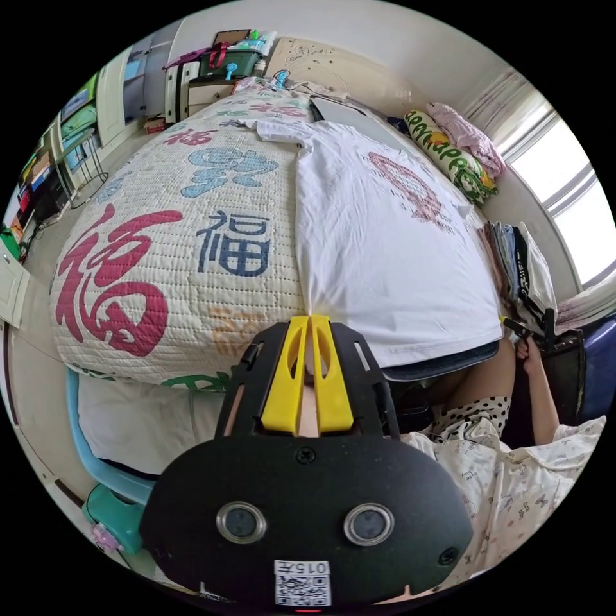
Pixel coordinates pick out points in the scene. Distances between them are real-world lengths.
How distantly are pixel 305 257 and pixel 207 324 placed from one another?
148 mm

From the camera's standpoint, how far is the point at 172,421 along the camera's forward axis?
1.121 feet

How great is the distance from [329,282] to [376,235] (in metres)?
0.145

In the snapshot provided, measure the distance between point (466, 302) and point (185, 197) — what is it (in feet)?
1.996

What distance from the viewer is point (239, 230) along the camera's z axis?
0.220m

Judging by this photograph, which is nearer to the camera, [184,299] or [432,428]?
[184,299]

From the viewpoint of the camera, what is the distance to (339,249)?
0.250 metres

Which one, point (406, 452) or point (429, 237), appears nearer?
point (406, 452)

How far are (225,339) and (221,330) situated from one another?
0.013 metres

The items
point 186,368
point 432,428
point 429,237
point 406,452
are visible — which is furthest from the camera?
point 432,428

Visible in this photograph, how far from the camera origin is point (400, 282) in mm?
270

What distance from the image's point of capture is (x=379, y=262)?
268 mm

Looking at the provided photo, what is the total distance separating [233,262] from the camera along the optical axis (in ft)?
0.665

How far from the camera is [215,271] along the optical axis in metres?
0.193

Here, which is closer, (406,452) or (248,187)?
(406,452)

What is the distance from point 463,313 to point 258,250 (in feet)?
1.408

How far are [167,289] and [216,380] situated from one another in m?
0.180

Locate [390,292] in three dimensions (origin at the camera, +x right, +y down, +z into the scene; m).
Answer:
(0.123, -0.034, 0.257)

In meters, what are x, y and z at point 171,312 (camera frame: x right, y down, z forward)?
(-0.159, -0.002, 0.172)

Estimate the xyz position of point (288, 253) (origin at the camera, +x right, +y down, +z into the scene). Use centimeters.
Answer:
(-2.8, -8.0, 23.0)

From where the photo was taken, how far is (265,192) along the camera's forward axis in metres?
0.263

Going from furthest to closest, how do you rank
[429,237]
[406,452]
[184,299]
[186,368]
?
[429,237] → [186,368] → [184,299] → [406,452]

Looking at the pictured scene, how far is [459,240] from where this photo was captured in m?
0.438
